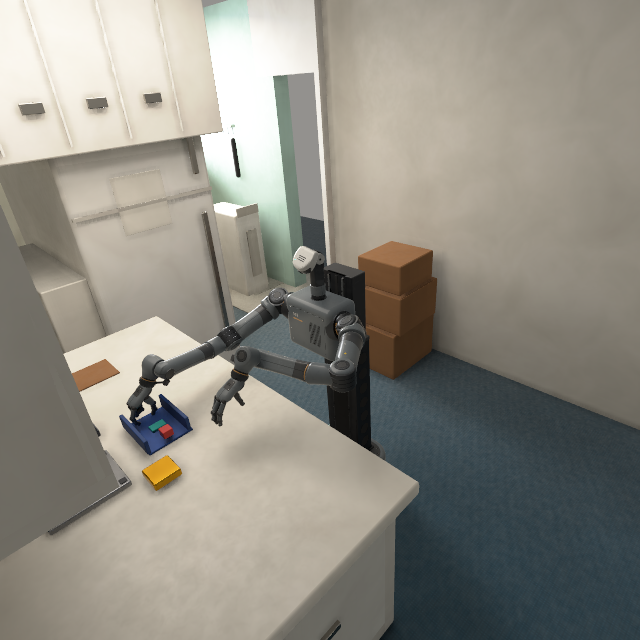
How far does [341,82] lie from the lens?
3277 mm

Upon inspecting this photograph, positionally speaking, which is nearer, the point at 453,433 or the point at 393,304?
the point at 453,433

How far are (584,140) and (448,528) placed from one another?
214.6cm

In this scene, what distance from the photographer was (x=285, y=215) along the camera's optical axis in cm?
451.5

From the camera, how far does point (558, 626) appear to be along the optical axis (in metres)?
1.800

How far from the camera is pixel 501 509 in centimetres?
229.1

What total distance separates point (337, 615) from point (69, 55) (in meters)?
2.628

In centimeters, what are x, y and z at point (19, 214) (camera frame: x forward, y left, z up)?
(333.7, 228.6, 80.3)

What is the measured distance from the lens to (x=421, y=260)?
10.079 feet

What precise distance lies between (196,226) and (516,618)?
108.54 inches

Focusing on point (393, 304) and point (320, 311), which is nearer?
point (320, 311)

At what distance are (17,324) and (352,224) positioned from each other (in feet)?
10.777

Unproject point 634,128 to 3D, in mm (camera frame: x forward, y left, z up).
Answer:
(2159, -1548, 943)

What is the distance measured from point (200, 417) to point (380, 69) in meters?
2.609

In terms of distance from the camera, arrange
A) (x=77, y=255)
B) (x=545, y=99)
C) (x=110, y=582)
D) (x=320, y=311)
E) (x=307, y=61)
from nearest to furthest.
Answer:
1. (x=110, y=582)
2. (x=320, y=311)
3. (x=545, y=99)
4. (x=77, y=255)
5. (x=307, y=61)

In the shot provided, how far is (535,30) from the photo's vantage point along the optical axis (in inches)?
90.27

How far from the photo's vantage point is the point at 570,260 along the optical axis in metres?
2.610

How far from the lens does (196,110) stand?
2.604 metres

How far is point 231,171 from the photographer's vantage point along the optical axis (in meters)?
4.893

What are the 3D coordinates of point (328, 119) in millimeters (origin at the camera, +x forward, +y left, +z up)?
(3501, -68, 1600)

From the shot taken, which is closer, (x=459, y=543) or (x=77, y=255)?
(x=459, y=543)

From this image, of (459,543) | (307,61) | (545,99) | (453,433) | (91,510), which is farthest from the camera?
(307,61)

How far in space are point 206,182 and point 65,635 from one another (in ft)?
8.236
